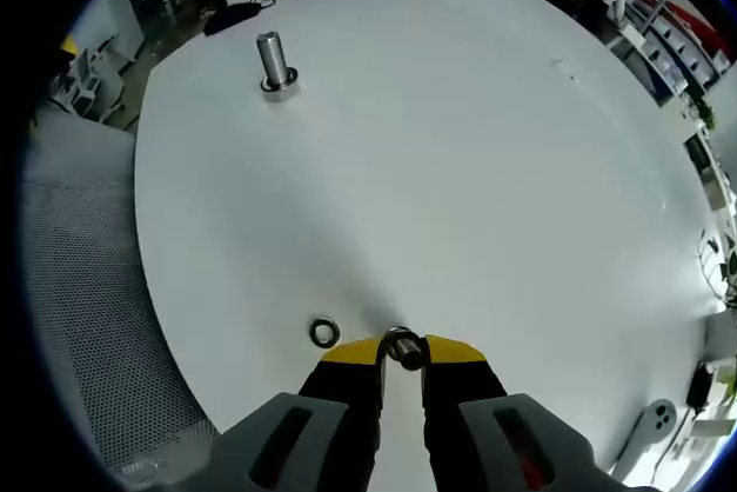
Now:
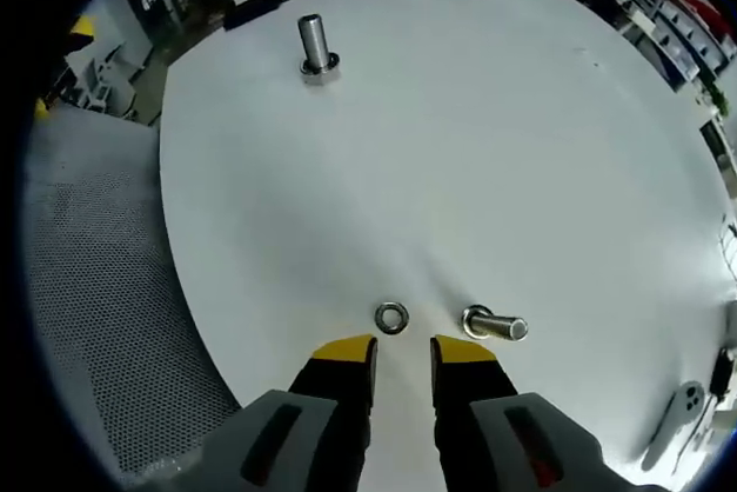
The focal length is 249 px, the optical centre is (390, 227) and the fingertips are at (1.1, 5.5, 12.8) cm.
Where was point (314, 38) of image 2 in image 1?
[272, 55]
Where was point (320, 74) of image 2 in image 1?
[279, 91]
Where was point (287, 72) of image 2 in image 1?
[248, 88]
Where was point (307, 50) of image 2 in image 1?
[266, 66]
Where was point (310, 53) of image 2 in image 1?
[269, 70]
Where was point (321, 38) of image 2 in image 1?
[279, 55]
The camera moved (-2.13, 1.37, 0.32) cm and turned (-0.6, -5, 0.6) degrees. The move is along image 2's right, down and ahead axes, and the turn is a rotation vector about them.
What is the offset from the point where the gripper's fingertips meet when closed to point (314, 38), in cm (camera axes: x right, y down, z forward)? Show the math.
Match in image 1: (272, 55)
Lens distortion: too large to triangulate
Estimated depth ≈ 15.0 cm
Right of the camera ≈ -6.1 cm
Down from the camera ≈ -15.2 cm
From the fingertips = (right, down, depth) - fingertips = (-6.1, -15.2, 15.0) - (1.1, 5.5, 12.8) = (-7.2, -20.7, 2.2) cm
Is that point where the fingertips would close? no
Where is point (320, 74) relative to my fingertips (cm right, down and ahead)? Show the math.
Match in image 1: (279, 91)
Lens distortion: too large to triangulate
Estimated depth ≈ 18.0 cm
Right of the camera ≈ -6.1 cm
Down from the camera ≈ -13.3 cm
From the fingertips = (right, down, depth) - fingertips = (-6.1, -13.3, 18.0) - (1.1, 5.5, 12.8) = (-7.2, -18.8, 5.2) cm
Is that point where the fingertips would close? no
